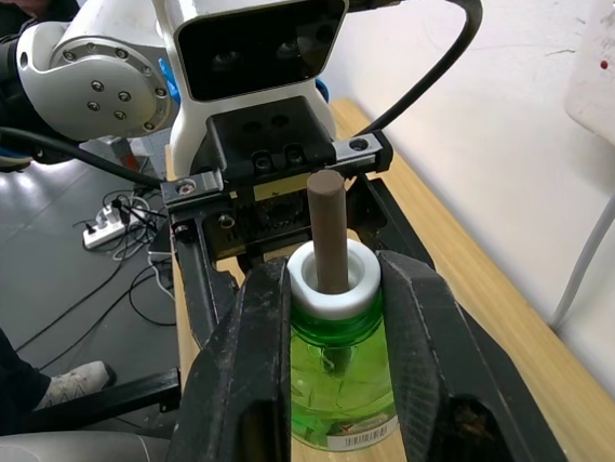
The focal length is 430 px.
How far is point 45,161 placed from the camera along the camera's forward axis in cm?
23.0

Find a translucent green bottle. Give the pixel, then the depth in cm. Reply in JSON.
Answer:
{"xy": [342, 381], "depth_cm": 10.3}

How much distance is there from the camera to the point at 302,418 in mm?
111

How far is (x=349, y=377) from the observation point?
0.10 m

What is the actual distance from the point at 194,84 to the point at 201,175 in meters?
0.03

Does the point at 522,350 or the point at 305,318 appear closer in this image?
the point at 305,318

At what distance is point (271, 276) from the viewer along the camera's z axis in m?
0.09

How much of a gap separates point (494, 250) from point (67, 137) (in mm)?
392

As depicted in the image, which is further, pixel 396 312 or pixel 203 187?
pixel 203 187

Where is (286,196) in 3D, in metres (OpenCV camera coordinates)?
(-0.007, -0.012, 0.148)

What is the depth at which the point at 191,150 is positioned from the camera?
5.97 inches

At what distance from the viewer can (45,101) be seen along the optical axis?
20.2 centimetres

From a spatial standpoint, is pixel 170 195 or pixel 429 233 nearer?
pixel 170 195

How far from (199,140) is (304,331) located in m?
0.09

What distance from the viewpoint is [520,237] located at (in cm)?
40.8

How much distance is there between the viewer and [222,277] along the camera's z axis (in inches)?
5.14

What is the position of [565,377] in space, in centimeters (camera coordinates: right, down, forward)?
(19.5, 11.0, 32.2)
